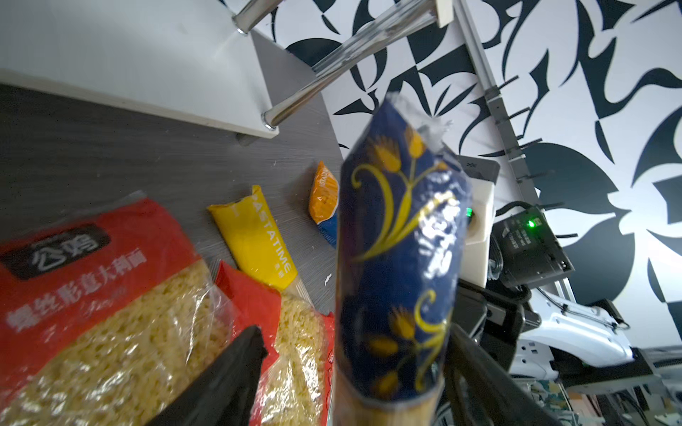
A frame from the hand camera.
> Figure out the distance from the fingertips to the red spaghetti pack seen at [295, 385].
27.2 cm
